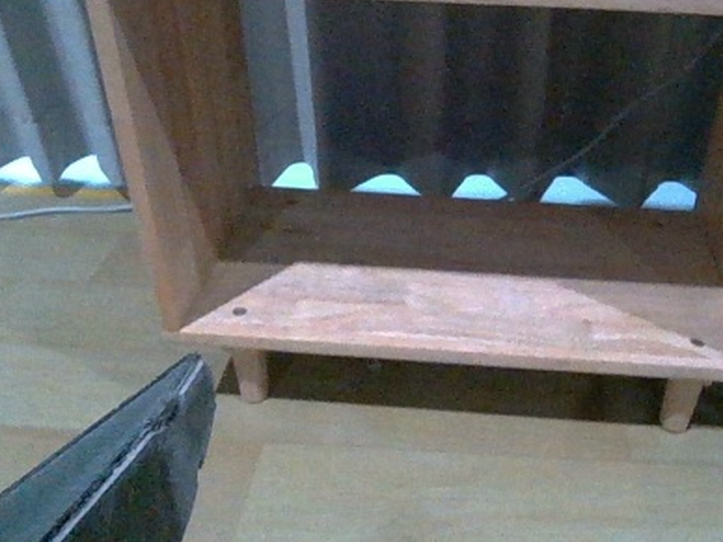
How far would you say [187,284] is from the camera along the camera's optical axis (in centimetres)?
78.5

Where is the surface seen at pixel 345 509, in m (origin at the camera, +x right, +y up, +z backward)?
(-0.013, -0.224, -0.719)

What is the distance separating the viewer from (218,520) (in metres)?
0.718

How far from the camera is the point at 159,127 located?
0.660 m

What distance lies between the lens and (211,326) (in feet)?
2.492

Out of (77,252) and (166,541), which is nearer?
(166,541)

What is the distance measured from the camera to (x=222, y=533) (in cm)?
70.5

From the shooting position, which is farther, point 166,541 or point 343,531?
point 343,531

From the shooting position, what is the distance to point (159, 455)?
0.289 feet

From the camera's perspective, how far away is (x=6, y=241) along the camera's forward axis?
3.390 ft

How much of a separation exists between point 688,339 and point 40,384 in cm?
67.4

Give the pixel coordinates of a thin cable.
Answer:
(617, 121)

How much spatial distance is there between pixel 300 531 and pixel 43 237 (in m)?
0.571

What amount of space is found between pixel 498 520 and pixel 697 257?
372mm

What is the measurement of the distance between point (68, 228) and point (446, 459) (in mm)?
614

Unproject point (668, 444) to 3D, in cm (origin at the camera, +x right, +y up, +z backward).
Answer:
(31.9, -18.1, -75.3)

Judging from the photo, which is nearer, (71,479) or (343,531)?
(71,479)

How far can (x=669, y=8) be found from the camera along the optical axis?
1.542ft
